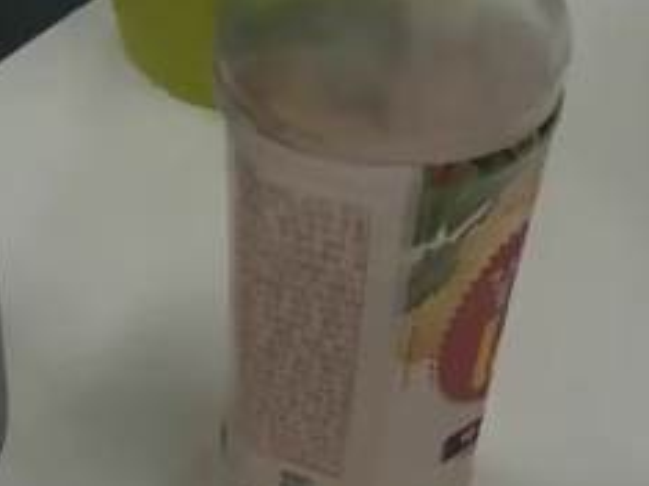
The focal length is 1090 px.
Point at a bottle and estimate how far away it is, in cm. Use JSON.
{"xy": [390, 86], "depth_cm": 18.3}
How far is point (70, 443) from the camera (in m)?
0.333
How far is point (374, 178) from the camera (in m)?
0.192
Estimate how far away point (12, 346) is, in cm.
36.1
